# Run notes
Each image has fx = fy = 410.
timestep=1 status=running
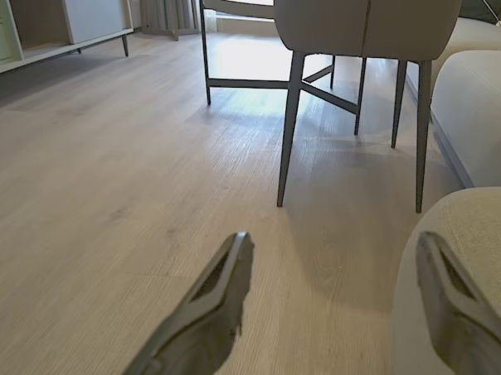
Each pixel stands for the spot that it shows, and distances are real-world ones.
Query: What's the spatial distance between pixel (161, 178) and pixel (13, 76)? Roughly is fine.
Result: Approximately 1.6 m.
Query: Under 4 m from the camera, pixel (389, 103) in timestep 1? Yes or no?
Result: Yes.
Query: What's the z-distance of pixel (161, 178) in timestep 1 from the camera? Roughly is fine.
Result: Approximately 1.3 m.
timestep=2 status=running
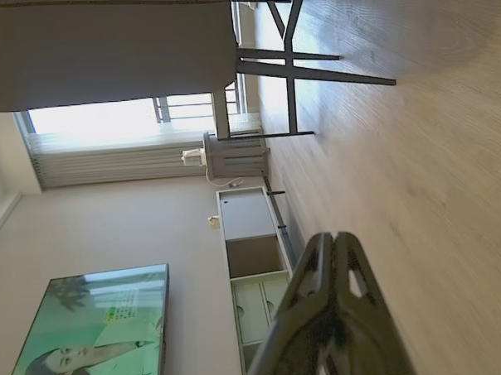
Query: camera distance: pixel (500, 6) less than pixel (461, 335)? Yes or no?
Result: Yes.
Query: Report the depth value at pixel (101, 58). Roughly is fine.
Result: Approximately 0.9 m.
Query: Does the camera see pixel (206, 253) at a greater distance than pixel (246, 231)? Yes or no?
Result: Yes.
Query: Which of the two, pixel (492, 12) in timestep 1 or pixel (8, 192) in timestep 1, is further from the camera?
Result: Pixel (492, 12) in timestep 1.
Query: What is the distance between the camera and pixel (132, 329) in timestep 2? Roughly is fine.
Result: Approximately 2.7 m.
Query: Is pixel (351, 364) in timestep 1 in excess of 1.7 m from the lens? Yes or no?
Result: No.
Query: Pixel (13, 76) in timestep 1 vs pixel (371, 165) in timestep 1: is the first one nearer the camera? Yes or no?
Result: No.
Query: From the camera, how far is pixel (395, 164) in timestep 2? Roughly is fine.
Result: Approximately 1.1 m.
